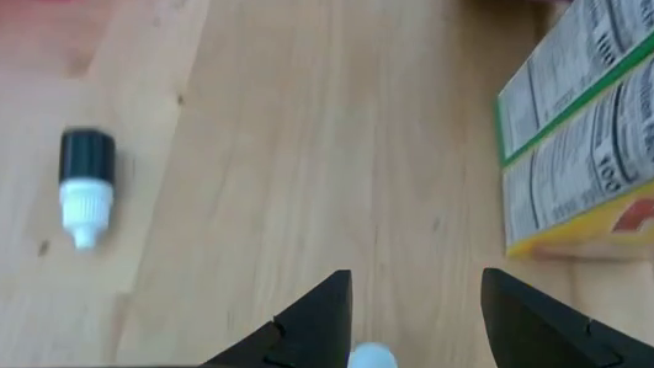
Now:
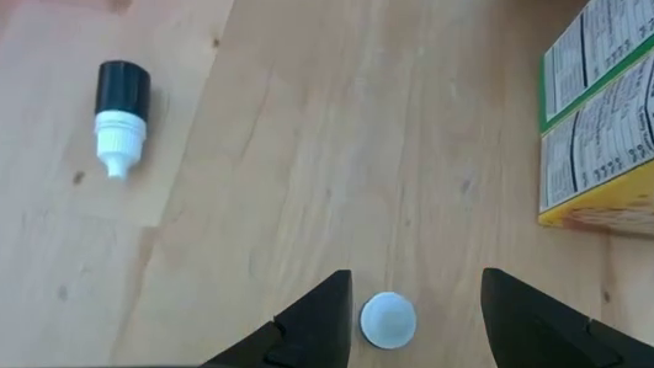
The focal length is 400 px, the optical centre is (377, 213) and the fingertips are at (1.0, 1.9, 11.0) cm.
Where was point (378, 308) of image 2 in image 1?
[360, 361]
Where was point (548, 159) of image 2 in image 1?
[510, 195]
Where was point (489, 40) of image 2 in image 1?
[446, 82]
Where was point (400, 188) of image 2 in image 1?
[373, 233]
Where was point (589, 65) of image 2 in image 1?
[539, 109]
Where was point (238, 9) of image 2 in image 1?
[200, 65]
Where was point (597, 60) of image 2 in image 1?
[547, 105]
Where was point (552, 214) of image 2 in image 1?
[518, 248]
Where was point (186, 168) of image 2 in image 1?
[157, 229]
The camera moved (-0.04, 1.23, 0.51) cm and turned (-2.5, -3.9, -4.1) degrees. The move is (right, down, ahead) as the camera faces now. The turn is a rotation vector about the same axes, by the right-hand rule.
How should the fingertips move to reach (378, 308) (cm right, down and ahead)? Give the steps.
Same point in image 1: (360, 361)
Lens distortion: small
Corrected for the turn = (360, 361) rotated by (2.5, 3.9, 4.1) degrees = (378, 341)
Disparity in y = 341 - 308 = 33 px
Pixels from centre = 341 - 213 = 128 px
Depth = (focal length · move down - pixels from centre · move ahead) / disparity = (400 · 1.23 - 128 · 0.51) / 33 = (492 - 65.28) / 33 = 426.72 / 33 = 12.9 cm
Right of the camera = (x - centre x) · depth / focal length = (378 - 377) · 12.9 / 400 = 0.0 cm
Down from the camera = (y - centre y) · depth / focal length = (308 - 213) · 12.9 / 400 = 3.1 cm
From the fingertips = (right, down, depth) - fingertips = (0.0, 3.1, 12.9) - (1.0, 1.9, 11.0) = (-1.0, 1.2, 1.9) cm
Between the fingers? maybe
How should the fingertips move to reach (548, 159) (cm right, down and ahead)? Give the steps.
Same point in image 1: (510, 195)
Lens distortion: small
Corrected for the turn = (510, 195) rotated by (2.5, 3.9, 4.1) degrees = (543, 188)
Disparity in y = 188 - 159 = 29 px
Pixels from centre = 188 - 213 = -25 px
Depth = (focal length · move down - pixels from centre · move ahead) / disparity = (400 · 1.23 - (-25) · 0.51) / 29 = (492 - (-12.75)) / 29 = 504.75 / 29 = 17.4 cm
Right of the camera = (x - centre x) · depth / focal length = (548 - 377) · 17.4 / 400 = 7.4 cm
Down from the camera = (y - centre y) · depth / focal length = (159 - 213) · 17.4 / 400 = -2.3 cm
From the fingertips = (right, down, depth) - fingertips = (7.4, -2.3, 17.4) - (1.0, 1.9, 11.0) = (6.4, -4.2, 6.4) cm
Between the fingers? no
